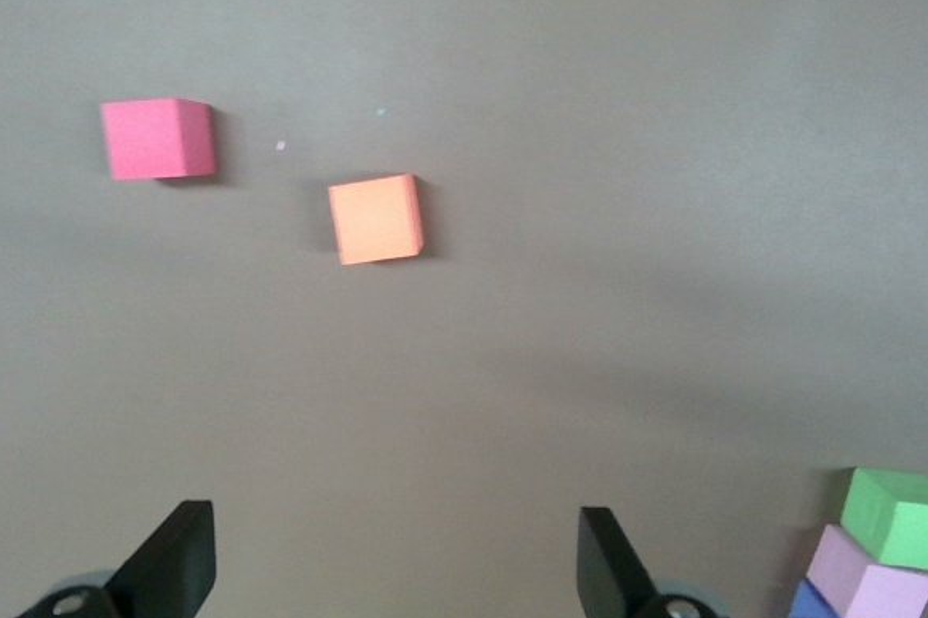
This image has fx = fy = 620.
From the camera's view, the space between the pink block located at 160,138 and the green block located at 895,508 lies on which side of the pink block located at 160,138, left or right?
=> right
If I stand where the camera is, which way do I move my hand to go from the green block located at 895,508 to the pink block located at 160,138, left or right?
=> left
